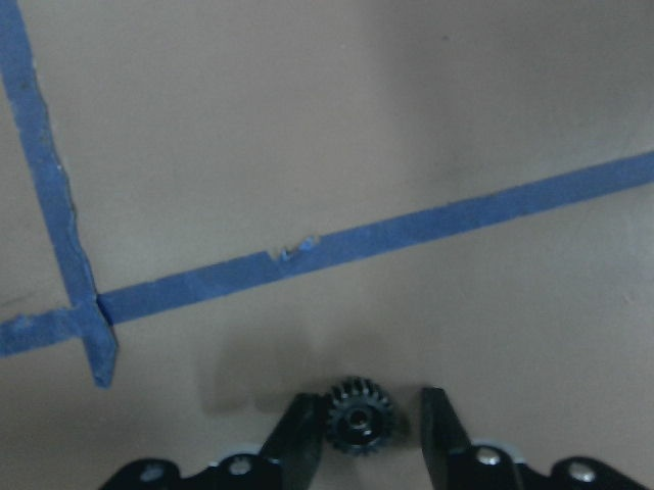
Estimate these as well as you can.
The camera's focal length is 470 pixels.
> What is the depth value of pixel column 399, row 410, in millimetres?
154 mm
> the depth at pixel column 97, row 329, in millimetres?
142 mm
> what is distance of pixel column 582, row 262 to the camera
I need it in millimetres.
155 mm
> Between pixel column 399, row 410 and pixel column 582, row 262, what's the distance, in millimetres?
77 mm
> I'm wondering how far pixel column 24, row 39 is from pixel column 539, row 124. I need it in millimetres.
155 mm
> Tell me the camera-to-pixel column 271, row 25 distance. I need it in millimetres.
139 mm
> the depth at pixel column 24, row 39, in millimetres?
133 mm
